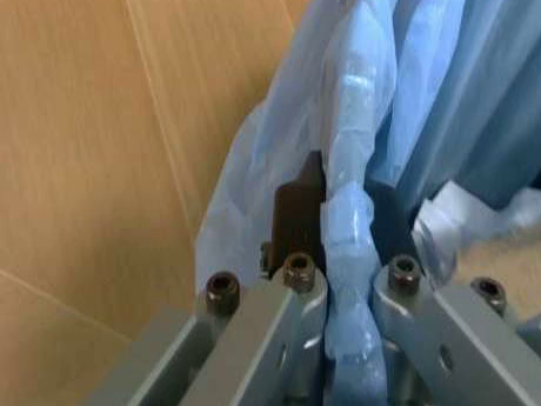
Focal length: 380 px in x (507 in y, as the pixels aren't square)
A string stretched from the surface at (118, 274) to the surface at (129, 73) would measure 5.4 inches.
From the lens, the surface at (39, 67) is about 13.8 inches away.
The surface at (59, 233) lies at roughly 12.8 inches from the camera.
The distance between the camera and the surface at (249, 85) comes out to 14.5 inches.
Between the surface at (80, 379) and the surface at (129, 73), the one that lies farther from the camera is the surface at (129, 73).
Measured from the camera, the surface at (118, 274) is 12.7 inches away.
